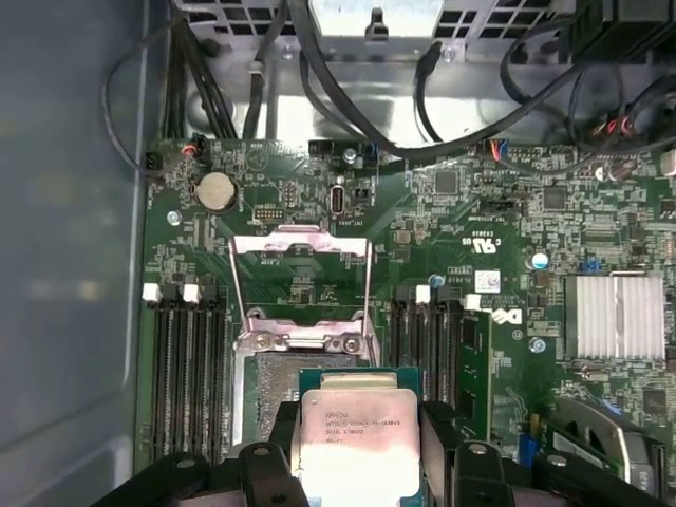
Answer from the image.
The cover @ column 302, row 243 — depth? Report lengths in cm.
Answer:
Around 22.0 centimeters
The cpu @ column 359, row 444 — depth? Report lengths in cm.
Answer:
Around 15.4 centimeters
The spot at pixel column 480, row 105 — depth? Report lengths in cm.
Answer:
Around 24.1 centimeters
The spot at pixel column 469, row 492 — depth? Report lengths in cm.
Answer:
Around 9.1 centimeters
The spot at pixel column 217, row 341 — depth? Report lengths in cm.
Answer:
Around 22.0 centimeters
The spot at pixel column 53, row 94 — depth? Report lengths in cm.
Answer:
Around 15.8 centimeters
